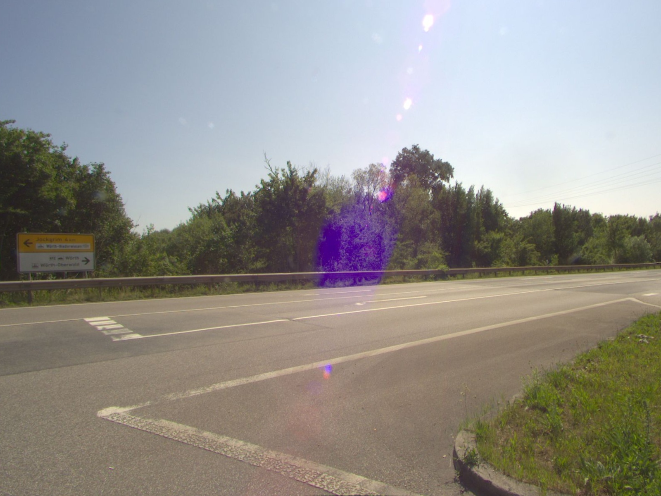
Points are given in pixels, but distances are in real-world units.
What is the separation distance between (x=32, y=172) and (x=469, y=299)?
58.7ft

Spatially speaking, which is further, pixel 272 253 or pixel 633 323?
pixel 272 253

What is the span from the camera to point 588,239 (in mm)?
71317

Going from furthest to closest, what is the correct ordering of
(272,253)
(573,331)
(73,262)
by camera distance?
(272,253) → (73,262) → (573,331)

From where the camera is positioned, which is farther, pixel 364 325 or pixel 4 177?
pixel 4 177

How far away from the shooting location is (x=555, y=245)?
65.3m

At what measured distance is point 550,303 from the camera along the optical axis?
13.4 m

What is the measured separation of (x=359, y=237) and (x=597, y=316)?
93.8 ft

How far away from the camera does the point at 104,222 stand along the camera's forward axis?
2230 centimetres

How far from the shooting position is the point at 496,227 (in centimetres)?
5766

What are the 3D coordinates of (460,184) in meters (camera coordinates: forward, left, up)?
(51.59, -16.80, 7.89)

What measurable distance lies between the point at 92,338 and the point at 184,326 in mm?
1771

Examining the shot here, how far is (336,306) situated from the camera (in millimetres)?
12806

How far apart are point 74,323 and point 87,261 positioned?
672 centimetres

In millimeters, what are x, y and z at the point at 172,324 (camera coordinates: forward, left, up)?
(9442, 3584, -1686)

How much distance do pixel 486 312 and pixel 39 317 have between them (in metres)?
11.7

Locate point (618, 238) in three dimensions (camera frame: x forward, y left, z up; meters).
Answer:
(51.44, -37.96, 1.24)

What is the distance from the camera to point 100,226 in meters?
21.0

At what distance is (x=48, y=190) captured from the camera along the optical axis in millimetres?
17910

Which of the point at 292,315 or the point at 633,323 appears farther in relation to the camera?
the point at 292,315

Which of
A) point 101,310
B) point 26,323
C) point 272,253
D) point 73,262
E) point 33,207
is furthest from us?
point 272,253

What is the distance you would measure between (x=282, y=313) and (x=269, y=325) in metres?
1.91

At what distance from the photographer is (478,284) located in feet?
73.2
